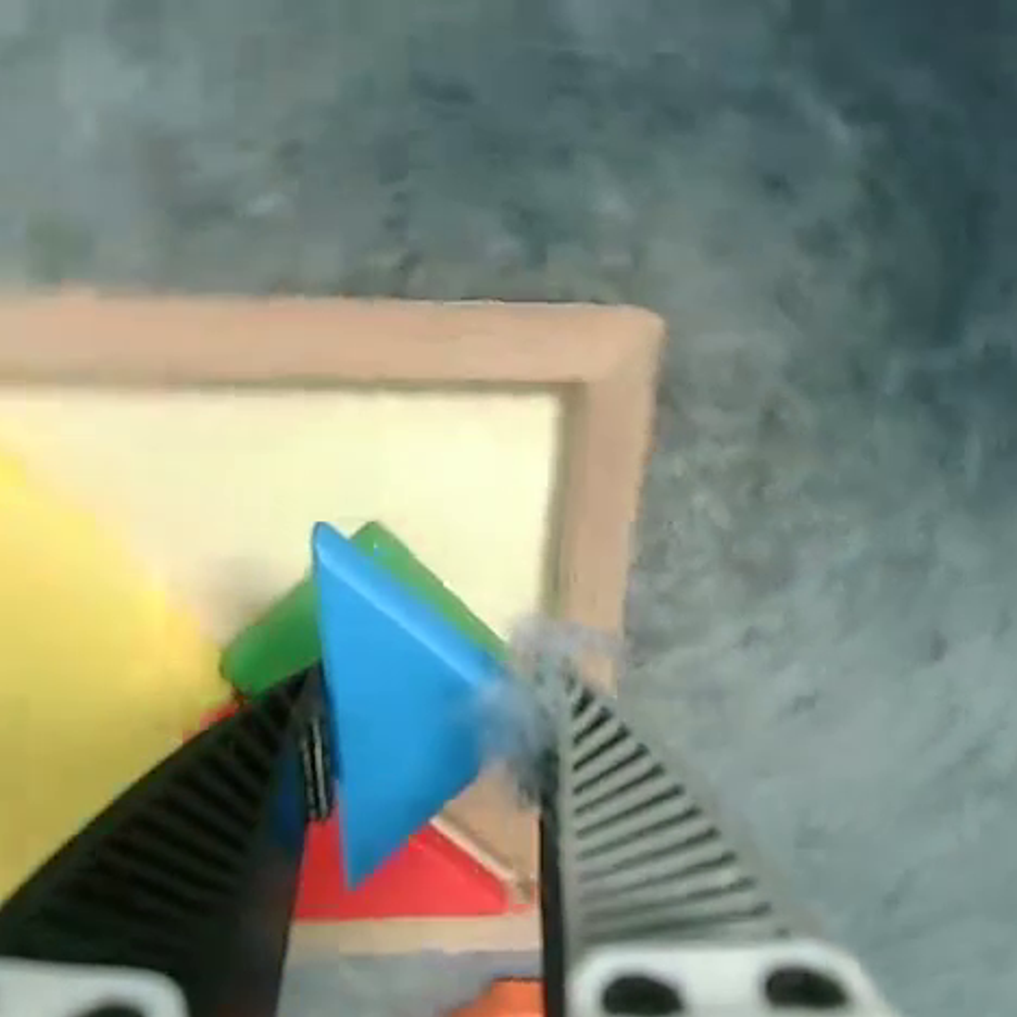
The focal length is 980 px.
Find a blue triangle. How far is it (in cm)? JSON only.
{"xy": [400, 672], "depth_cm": 11.8}
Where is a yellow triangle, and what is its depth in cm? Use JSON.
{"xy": [68, 674], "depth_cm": 16.7}
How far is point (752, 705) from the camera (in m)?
0.180
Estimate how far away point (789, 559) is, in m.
0.167
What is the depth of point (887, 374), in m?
0.152
